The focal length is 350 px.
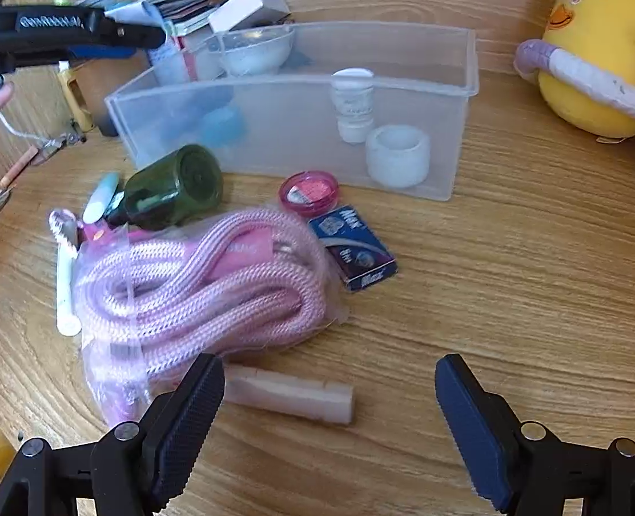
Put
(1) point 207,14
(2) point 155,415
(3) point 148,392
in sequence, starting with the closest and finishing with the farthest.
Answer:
1. (2) point 155,415
2. (3) point 148,392
3. (1) point 207,14

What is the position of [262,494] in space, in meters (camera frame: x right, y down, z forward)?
(-0.021, 0.087, 0.108)

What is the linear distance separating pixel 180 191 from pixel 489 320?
167mm

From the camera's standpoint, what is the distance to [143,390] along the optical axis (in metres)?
0.109

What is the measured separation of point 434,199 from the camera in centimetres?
19.9

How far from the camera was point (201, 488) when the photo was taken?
0.110 m

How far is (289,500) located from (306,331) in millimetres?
69

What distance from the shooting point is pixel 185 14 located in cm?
30.9

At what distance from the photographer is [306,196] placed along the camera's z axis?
0.200 meters

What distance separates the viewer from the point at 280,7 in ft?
1.143

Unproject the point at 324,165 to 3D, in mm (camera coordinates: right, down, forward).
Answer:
(4, -57, 212)

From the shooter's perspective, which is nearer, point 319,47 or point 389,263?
point 389,263

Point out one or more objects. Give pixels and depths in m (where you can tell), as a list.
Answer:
- blue box (354,247): 0.174 m
- small white bottle (354,104): 0.170 m
- bagged pink rope (203,281)
- clear plastic bin (460,81)
- pink round tin (310,192): 0.203 m
- green bottle (175,187): 0.176 m

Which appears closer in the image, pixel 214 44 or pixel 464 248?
pixel 464 248

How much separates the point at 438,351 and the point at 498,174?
5.53 inches

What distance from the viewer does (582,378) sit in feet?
0.376

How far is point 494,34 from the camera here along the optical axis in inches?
12.08

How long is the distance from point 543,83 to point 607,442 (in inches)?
10.80
